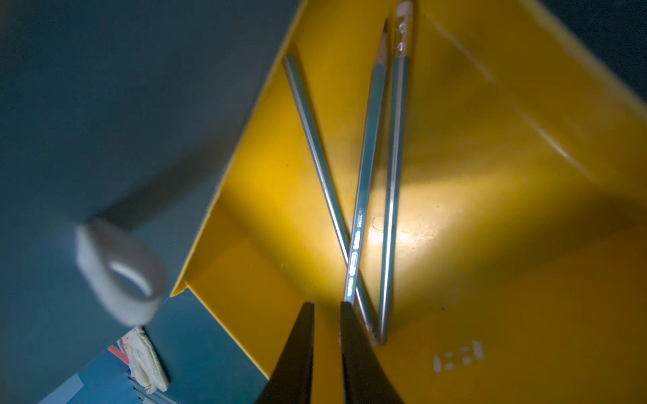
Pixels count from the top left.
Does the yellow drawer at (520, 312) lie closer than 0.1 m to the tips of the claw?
Yes

